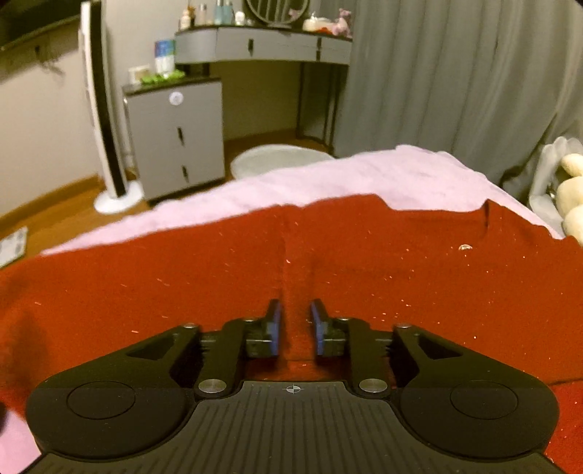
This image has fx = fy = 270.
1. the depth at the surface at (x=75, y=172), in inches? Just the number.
44.3
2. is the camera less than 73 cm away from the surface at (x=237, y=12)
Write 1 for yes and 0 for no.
0
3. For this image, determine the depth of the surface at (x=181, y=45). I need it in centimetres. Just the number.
93.0
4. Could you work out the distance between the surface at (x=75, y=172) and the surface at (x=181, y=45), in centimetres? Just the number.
88.9
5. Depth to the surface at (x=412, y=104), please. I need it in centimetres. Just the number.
110.4
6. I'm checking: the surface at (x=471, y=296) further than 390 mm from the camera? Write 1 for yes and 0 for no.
0
